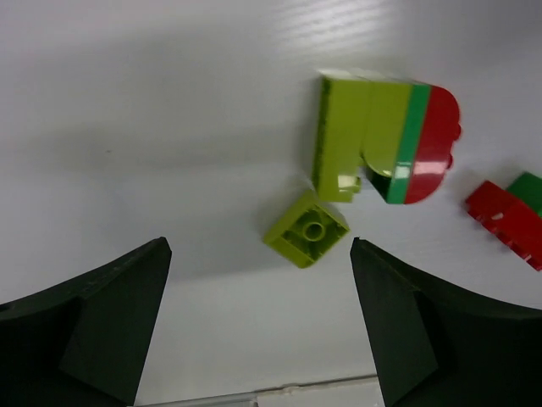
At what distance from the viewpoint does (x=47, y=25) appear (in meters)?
0.17

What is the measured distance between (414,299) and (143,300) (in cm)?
9.2

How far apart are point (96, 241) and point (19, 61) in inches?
4.42

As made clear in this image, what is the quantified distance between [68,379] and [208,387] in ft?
0.79

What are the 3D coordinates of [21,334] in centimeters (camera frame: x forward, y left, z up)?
(6.3, 4.8, -2.5)

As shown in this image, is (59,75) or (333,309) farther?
(333,309)

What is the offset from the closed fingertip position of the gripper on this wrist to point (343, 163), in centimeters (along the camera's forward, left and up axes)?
(2.3, -4.3, 4.0)

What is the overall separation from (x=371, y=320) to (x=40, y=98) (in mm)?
204

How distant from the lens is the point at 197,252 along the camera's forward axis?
8.97 inches

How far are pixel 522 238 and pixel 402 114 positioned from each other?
0.11m

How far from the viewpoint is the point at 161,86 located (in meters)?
0.18

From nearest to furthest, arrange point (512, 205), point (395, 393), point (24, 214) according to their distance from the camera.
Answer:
point (395, 393)
point (512, 205)
point (24, 214)

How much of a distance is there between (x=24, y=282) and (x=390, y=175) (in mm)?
258

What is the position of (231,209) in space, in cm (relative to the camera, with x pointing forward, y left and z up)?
(21.5, 2.8, -0.4)

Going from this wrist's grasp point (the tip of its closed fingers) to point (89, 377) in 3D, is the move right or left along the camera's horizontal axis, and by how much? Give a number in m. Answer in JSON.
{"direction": "left", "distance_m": 0.041}

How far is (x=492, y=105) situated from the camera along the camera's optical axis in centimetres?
19.2

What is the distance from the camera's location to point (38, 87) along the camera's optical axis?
0.18 meters

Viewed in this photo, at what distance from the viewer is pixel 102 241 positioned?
0.22m

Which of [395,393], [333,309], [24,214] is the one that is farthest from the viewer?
[333,309]

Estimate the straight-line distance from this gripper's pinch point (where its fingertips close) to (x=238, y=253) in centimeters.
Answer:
8.4

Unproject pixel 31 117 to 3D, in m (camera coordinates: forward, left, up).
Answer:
(0.187, 0.138, 0.049)

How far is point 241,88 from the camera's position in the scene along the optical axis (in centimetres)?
18.4

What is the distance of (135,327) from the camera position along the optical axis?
11.4 centimetres

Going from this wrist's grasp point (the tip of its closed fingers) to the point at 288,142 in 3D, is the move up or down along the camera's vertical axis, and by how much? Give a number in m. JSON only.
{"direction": "up", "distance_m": 0.055}

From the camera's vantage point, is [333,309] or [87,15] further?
[333,309]

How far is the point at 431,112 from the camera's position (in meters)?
0.16

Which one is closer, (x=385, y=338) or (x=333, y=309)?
(x=385, y=338)
